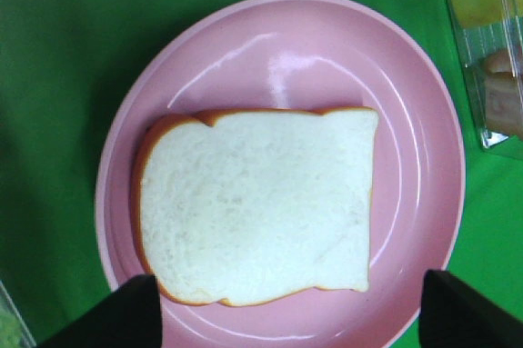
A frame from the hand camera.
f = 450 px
Question: Report fingertip-to-pink plate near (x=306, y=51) range. Tell me briefly.
Answer: Around 15.8 centimeters to the pink plate.

Question: Advance the TCP 20 centimeters along its approach direction: would it remain short of the bread near (x=251, y=197)?
Answer: no

Question: My fingers vs the bread near (x=251, y=197): how far apart, left to right? Answer in a sentence.
Answer: I'd say 1.7 centimeters left.

